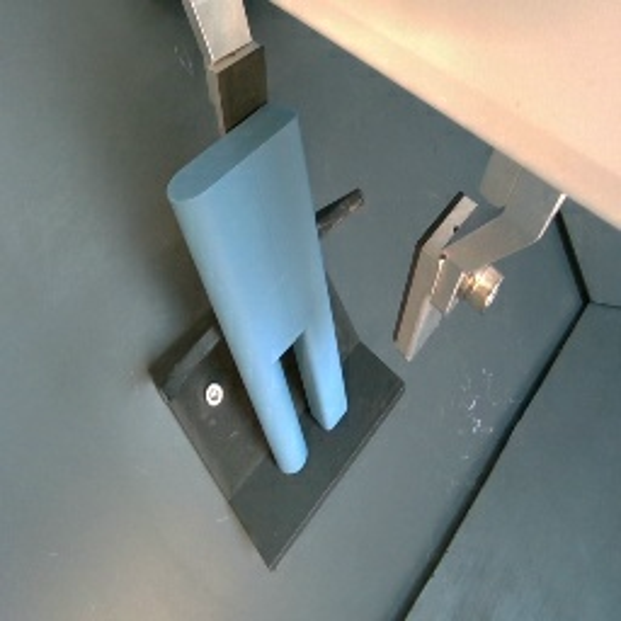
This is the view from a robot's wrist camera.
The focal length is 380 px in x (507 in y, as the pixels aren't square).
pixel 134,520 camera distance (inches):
8.3
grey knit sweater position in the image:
Grey knit sweater not visible
